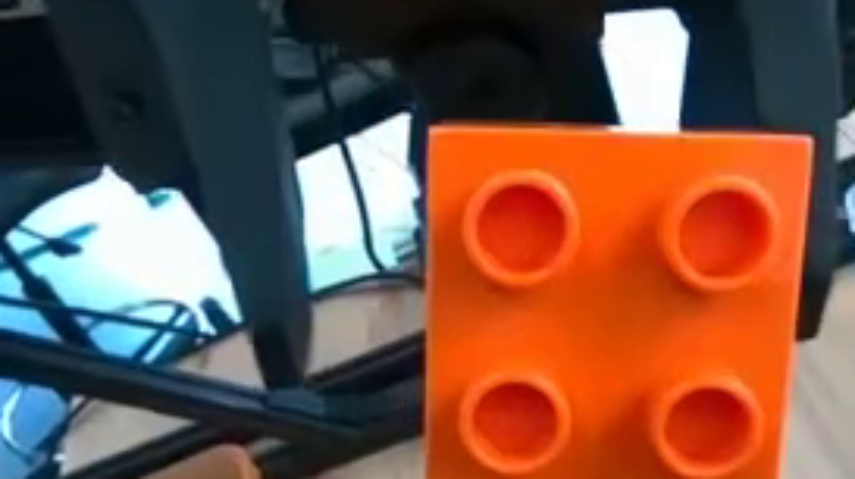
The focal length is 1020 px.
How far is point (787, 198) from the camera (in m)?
0.09
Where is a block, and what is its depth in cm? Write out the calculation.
Pixel: (612, 236)
Edges: (427, 458), (777, 471)
Size in the image = √((777 − 427)² + (471 − 458)²) = 350 px
Physical size ≈ 3.0 cm
Distance = focal length × physical size ÷ size in the image = 1020 × 3.0 ÷ 350 = 8.7 cm
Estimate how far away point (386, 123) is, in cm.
91.2
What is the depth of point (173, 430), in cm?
70.1
